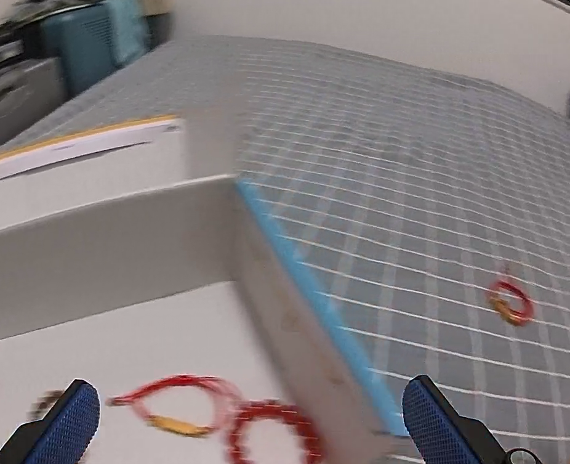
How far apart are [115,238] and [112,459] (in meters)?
0.172

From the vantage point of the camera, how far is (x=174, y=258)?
1.045ft

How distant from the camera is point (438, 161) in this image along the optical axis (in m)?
0.681

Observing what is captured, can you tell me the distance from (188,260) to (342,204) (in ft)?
0.831

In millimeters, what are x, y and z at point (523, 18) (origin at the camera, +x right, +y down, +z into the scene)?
(761, -698, 877)

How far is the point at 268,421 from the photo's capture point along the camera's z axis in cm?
26.1

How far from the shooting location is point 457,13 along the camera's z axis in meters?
0.952

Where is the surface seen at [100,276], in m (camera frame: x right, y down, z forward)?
(-0.157, 0.035, 0.293)

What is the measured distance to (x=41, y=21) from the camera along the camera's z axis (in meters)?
0.777

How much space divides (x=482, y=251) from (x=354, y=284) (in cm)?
21.5

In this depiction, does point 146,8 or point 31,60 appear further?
point 146,8

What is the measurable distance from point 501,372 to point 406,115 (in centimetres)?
68.9

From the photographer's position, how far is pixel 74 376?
264mm

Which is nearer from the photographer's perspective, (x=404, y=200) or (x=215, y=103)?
(x=404, y=200)

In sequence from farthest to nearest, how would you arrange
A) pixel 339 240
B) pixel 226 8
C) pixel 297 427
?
pixel 226 8, pixel 339 240, pixel 297 427

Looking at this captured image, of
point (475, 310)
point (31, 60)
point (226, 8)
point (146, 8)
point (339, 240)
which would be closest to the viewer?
point (475, 310)

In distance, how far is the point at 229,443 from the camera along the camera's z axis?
241 mm

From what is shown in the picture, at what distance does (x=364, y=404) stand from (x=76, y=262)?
0.791 ft

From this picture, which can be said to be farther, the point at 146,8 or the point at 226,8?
the point at 226,8

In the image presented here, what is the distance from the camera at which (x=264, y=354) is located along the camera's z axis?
1.005 ft

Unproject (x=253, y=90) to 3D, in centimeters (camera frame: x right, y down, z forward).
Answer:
(-7.2, -34.9, 88.5)

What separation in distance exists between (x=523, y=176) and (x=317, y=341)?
0.723 meters

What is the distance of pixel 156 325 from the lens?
1.035 feet
